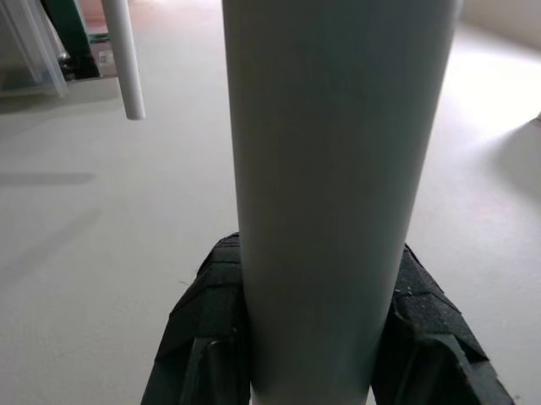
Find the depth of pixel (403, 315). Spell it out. six centimetres
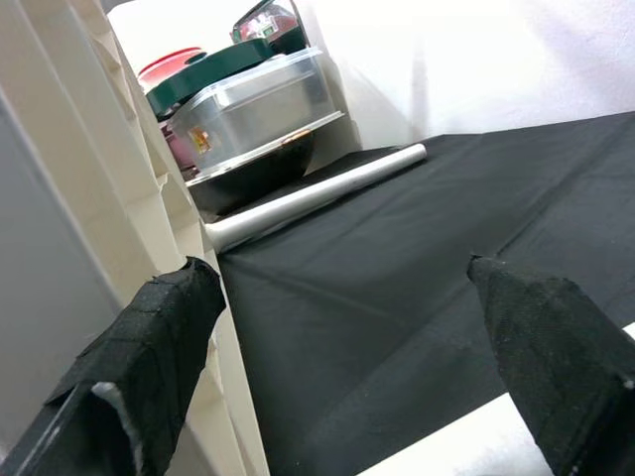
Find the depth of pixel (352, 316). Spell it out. thirty centimetres
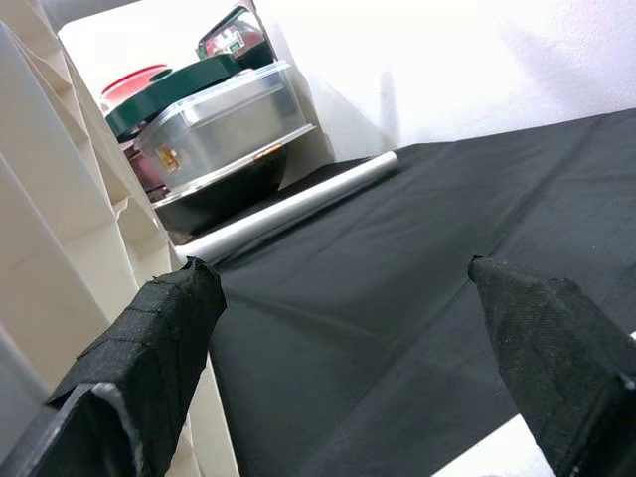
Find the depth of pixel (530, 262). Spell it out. twenty-seven centimetres
